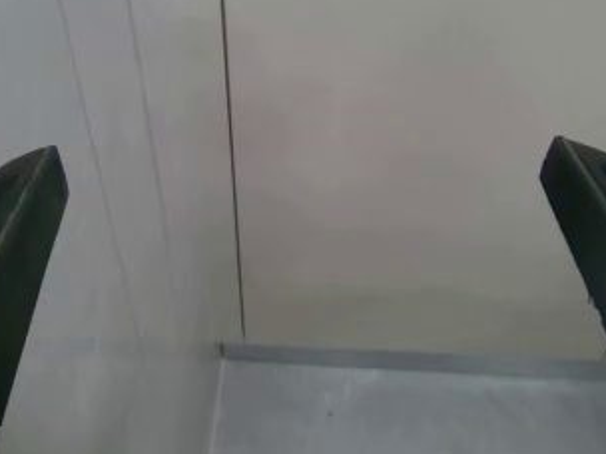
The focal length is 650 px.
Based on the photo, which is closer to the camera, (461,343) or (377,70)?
(377,70)

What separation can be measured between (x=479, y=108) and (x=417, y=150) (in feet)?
0.198

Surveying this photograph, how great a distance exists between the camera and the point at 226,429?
2.568 ft

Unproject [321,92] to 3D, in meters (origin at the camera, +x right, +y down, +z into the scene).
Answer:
(0.014, -0.105, 0.504)

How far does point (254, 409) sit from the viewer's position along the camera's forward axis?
2.624ft

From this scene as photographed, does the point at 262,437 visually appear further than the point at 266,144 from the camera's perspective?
Yes

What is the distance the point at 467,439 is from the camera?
0.788 meters

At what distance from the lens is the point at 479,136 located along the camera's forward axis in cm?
53.5

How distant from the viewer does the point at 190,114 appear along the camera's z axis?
50.2 cm

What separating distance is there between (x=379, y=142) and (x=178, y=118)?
0.170 metres

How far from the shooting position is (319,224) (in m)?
0.611

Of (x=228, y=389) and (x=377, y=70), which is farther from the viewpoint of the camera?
(x=228, y=389)

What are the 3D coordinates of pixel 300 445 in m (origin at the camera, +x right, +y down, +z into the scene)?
(-0.005, 0.255, 0.777)

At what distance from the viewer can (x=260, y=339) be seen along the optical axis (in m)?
0.745

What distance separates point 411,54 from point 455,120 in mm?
73

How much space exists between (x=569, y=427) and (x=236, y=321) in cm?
41.9

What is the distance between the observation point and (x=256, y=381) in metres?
0.817

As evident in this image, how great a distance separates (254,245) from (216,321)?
0.130m

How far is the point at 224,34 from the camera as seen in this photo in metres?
0.468

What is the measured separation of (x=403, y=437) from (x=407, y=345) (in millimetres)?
121

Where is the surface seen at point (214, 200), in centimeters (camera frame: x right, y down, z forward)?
(-8.1, -2.5, 58.3)
